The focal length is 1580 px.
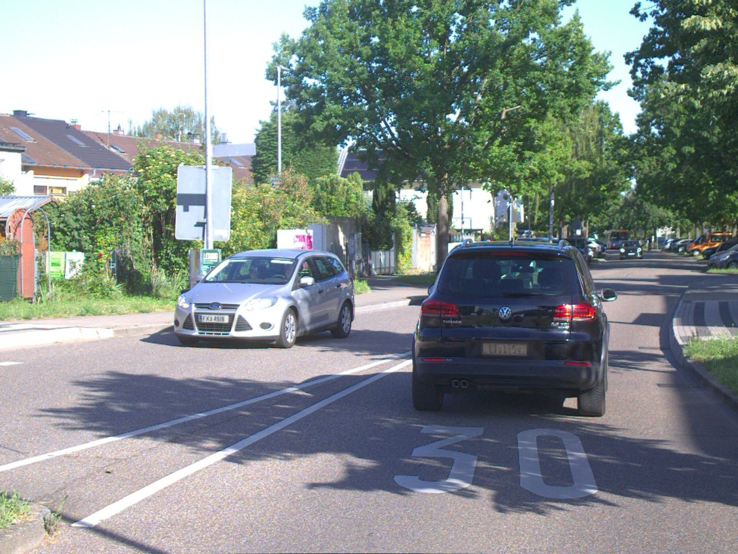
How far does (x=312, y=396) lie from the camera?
16.1 m

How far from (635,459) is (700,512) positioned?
7.46 feet

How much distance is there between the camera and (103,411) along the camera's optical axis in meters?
14.4

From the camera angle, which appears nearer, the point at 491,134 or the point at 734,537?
the point at 734,537

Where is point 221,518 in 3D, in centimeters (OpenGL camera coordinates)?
(-83, -134, -883)

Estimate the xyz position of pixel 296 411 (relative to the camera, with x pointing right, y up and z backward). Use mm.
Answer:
(-675, -1244, -14698)

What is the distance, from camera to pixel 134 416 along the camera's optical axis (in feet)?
46.0

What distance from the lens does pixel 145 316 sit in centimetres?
2764

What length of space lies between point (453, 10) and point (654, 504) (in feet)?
156

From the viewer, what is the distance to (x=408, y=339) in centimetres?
2532

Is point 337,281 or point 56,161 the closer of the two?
point 337,281

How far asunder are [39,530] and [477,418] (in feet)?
23.5

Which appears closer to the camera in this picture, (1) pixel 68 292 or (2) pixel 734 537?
(2) pixel 734 537

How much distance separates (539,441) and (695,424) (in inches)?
86.3

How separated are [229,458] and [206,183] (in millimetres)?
27746

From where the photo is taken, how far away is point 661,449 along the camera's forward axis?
41.7 feet

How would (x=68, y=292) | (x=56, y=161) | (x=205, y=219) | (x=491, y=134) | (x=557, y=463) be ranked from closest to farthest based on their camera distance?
(x=557, y=463)
(x=68, y=292)
(x=205, y=219)
(x=491, y=134)
(x=56, y=161)

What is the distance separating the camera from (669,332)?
1108 inches

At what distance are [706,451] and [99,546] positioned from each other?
240 inches

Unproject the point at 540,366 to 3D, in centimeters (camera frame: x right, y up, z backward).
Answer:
(152, -79, -1407)

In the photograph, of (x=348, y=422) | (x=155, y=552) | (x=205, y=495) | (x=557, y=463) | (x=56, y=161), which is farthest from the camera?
(x=56, y=161)

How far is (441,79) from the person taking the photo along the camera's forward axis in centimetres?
5629

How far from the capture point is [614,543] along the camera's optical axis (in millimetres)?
8467
